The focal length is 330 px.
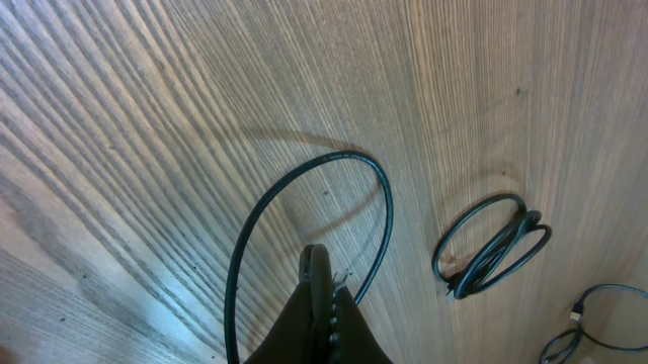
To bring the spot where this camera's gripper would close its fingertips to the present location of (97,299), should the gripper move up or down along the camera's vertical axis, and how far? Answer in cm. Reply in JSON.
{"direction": "down", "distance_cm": 4.8}

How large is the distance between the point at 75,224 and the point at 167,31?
0.127 metres

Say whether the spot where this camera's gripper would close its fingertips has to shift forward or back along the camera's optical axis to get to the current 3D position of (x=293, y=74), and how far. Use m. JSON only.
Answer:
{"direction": "forward", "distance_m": 0.098}

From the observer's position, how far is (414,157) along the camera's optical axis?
0.864 feet

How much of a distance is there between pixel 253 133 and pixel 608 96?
340mm

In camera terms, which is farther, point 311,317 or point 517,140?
point 517,140

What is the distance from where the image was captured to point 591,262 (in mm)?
524

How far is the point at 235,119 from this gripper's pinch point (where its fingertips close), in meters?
0.133

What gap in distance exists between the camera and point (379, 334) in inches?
15.60

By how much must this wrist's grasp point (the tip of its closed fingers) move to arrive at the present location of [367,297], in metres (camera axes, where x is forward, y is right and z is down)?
(0.251, 0.045, 0.087)

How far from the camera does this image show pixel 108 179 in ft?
0.614

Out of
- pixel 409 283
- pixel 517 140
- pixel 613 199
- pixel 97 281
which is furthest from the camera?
pixel 613 199

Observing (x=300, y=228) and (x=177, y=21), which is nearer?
(x=177, y=21)

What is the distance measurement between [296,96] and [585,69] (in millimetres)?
261

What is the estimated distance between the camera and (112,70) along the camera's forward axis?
0.526 ft

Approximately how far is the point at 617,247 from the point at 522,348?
0.840 ft

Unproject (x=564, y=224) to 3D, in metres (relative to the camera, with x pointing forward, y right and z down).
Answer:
(0.422, 0.311, 0.054)

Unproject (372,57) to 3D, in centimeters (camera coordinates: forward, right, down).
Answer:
(20.6, 3.0, -7.9)

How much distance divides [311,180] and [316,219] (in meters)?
0.038

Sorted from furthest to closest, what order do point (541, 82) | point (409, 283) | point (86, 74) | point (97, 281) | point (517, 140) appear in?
1. point (409, 283)
2. point (517, 140)
3. point (541, 82)
4. point (97, 281)
5. point (86, 74)

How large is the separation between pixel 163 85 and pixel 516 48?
244mm

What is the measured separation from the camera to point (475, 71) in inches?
9.44

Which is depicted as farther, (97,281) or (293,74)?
(97,281)

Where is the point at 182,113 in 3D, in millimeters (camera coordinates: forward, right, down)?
(183, -79, -39)

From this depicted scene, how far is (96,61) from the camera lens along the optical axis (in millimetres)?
156

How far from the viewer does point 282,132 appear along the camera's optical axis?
211 mm

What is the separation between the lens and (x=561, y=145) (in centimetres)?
32.7
